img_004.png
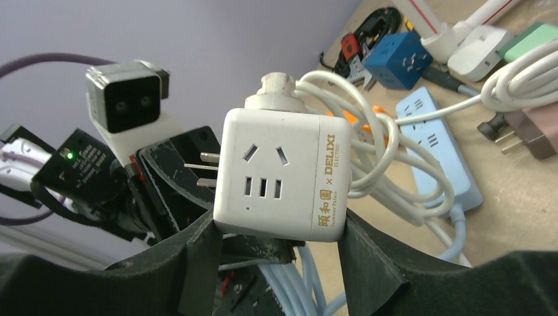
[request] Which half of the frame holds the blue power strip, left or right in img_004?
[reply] Right.
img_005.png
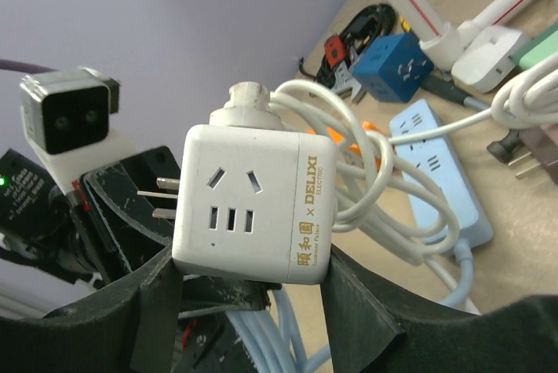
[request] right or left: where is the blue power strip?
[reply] Right.
